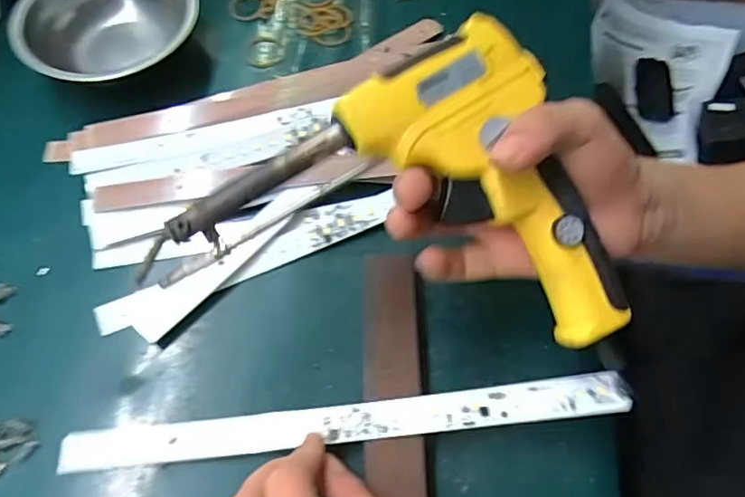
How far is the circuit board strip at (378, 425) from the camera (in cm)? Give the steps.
Opposite edges: (60, 454), (628, 389)
True span ≈ 28.8 cm
Span in the image = √((628 - 60)² + (454 - 389)²) = 572 px
Focal length ≈ 550 px
Distance from the camera = focal length · true span / span in the image = 550 · 28.8 / 572 = 27.7 cm
